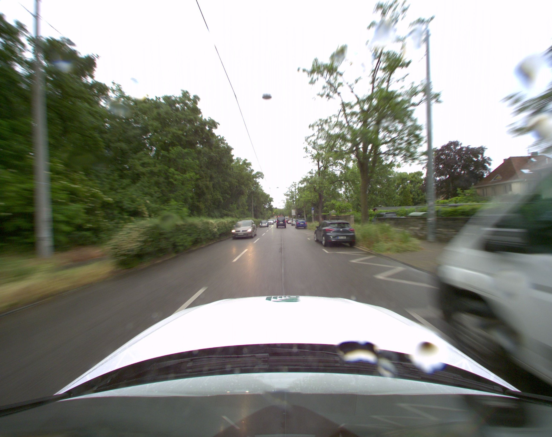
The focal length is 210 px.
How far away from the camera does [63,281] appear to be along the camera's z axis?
4.90 m

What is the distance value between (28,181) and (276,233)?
1624cm

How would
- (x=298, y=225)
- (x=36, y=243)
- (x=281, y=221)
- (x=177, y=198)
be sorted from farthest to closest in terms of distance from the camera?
(x=281, y=221)
(x=298, y=225)
(x=177, y=198)
(x=36, y=243)

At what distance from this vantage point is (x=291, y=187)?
70.6 m

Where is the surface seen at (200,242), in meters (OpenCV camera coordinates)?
(-5.17, 1.64, 13.47)

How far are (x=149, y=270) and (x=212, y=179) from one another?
3569 cm

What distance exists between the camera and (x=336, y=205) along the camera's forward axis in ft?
132

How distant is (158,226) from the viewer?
8.30 metres

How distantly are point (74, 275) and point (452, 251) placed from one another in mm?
8009

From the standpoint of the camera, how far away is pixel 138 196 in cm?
1615

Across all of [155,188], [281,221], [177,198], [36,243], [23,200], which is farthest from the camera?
[281,221]

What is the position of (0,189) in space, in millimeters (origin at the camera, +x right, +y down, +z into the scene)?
(-12879, -1272, 9535)

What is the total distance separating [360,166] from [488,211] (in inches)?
452

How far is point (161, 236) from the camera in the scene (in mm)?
8590

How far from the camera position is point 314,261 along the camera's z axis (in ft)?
24.3

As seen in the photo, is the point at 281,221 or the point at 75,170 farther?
the point at 281,221

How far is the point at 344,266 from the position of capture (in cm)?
646

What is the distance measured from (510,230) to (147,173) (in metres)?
23.3

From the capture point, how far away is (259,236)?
58.9ft

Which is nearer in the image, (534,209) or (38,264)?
(534,209)

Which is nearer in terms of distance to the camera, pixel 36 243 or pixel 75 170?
pixel 36 243

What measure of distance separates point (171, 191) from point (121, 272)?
17.6 m

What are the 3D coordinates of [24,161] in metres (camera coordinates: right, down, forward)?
(-13.90, -2.96, 11.23)
